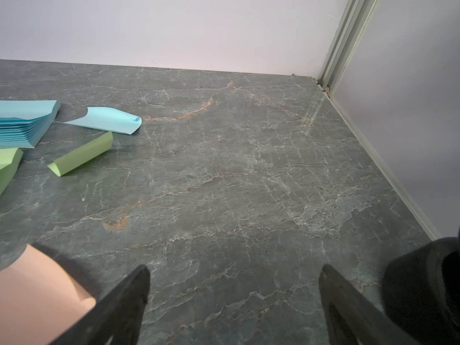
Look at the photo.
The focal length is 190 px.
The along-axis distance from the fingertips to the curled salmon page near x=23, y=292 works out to 2.2 cm.
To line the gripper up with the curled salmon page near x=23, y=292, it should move 15.0 cm left and 4.8 cm down.
